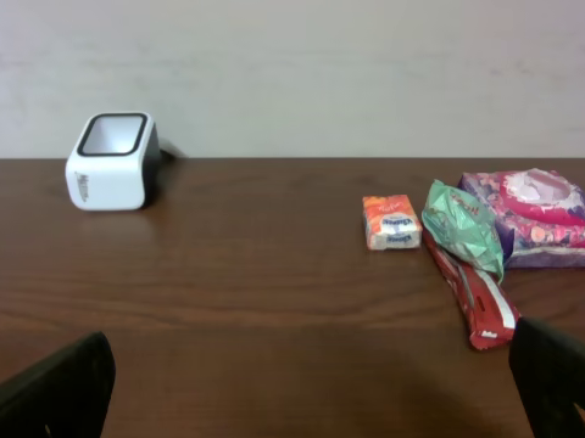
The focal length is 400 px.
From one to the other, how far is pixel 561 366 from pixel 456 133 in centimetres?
57.1

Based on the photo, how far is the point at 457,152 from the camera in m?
0.606

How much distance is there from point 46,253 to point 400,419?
1.232 ft

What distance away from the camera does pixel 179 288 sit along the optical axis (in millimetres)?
366

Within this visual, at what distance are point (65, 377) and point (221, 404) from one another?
0.212 m

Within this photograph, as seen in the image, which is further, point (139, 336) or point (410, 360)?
point (139, 336)

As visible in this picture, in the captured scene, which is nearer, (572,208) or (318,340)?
(318,340)

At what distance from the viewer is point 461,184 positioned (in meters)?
0.427

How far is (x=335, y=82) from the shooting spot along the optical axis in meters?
0.555

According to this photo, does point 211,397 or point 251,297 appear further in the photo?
point 251,297

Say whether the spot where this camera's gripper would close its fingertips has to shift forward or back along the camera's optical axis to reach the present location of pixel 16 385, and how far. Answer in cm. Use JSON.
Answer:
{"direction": "back", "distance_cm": 2.4}

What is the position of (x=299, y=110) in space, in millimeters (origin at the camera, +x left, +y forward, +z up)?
(-10, 578, 159)

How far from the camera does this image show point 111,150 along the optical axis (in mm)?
471

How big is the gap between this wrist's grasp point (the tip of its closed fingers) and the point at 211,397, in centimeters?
20.6

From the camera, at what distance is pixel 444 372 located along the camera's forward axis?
11.19 inches

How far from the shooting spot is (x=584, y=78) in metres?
0.541

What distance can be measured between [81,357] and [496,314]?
0.968 ft

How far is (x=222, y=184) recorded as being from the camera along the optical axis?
1.790 ft

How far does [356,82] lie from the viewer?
0.554 m

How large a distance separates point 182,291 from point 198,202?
0.166m

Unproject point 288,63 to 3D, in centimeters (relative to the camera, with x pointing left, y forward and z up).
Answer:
(0.6, 54.4, 21.4)

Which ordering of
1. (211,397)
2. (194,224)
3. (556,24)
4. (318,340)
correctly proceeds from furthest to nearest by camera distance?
1. (556,24)
2. (194,224)
3. (318,340)
4. (211,397)

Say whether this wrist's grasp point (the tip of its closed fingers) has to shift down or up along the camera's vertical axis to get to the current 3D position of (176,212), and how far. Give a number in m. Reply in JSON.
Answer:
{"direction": "up", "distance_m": 0.043}

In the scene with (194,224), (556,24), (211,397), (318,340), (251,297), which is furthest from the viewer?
(556,24)

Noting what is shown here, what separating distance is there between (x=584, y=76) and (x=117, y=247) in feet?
2.131

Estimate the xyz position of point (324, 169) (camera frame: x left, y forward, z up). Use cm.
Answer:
(-4.8, 58.1, 7.2)

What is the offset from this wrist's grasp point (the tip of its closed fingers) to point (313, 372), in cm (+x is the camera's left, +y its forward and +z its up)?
(-1.3, 19.2, -7.7)
